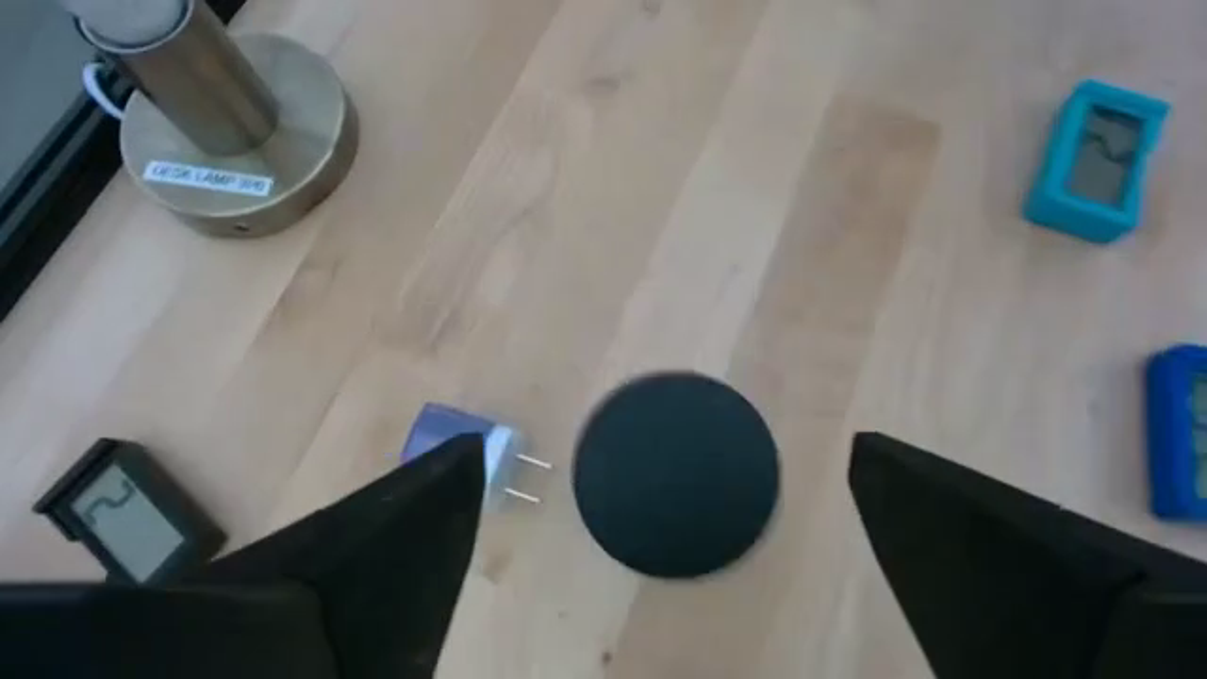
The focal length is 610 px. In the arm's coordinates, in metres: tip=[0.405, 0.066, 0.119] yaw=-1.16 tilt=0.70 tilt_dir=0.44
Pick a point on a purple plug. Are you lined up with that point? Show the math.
Purple plug: pixel (500, 459)
Spot straight below the gripper: (659, 472)
Offset right in the image ≈ -0.051 m
Offset up in the image ≈ 0.017 m
Image right, in the arm's axes = (cos(yaw), sin(yaw)) = (cos(-1.16), sin(-1.16)) = (0.399, -0.917)
Image up, in the arm's axes = (-sin(yaw), cos(yaw)) = (0.917, 0.399)
Move = offset right × image right + offset up × image up = -0.051 × (0.399, -0.917) + 0.017 × (0.917, 0.399) = (-0.005, 0.054) m
Target = tip + move = (0.405, 0.066) + (-0.005, 0.054) = (0.400, 0.120) m
Distance to move = √((-0.005)² + 0.054²) = 0.054 m
Lined up (within 0.02 m)? 0.054 ≥ 0.02, so no
